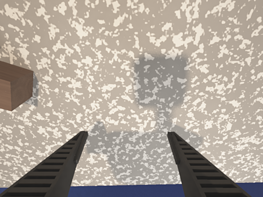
### How far ahead along the tool axis is the cube at 14,85 from the TCP? A rough figure will do. Reply in plain English.
13 millimetres ahead.

### Lateral shift needed to align the end effector with the cube at 14,85? A rough figure will do. Reply in plain English.
89 millimetres to the left.

### For the cube at 14,85, give the up-or-down offset from the gripper's boresight in the wrist image. A rough figure will do. Reply in plain English.
Target offset 39 millimetres up.

